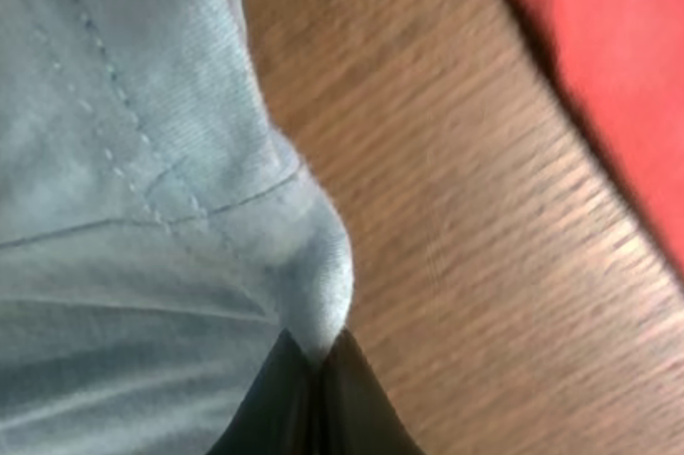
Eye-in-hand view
If I want the fingers aimed exactly at the cloth seen at x=69, y=242, how do I shift them without going forward?
Left 4.2 centimetres / up 1.9 centimetres.
How far ahead of the fingertips is the cloth seen at x=69, y=242, measured along the gripper's pointing direction?
0.6 centimetres.
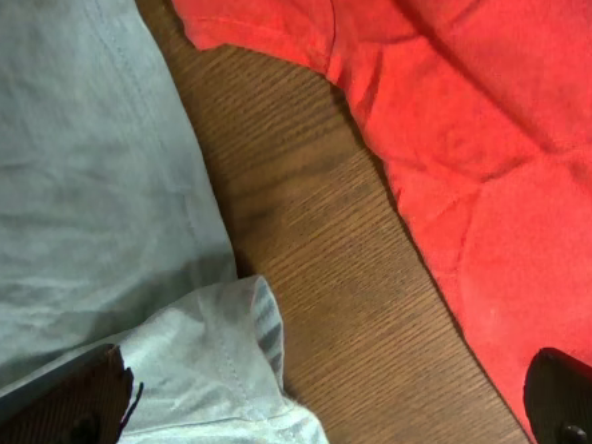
If I want the fingers aimed exactly at the cloth seen at x=551, y=88, how do I shift them without going forward?
Right 8.9 centimetres / up 4.4 centimetres.
How far ahead of the fingertips is the cloth seen at x=551, y=88, measured along the gripper's pointing direction?
10.5 centimetres.
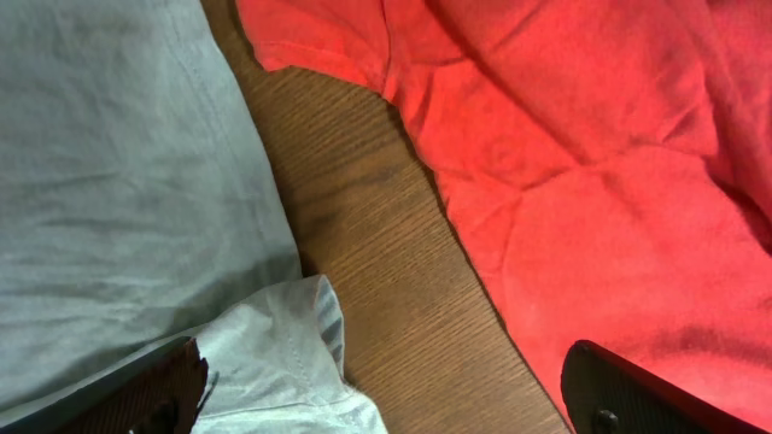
If I want the fingers aimed exactly at the cloth seen at x=585, y=106, how do I shift them without going forward?
Right 8.9 centimetres / up 4.4 centimetres.
How far ahead of the fingertips is the cloth seen at x=585, y=106, measured along the gripper's pointing direction?
10.5 centimetres.
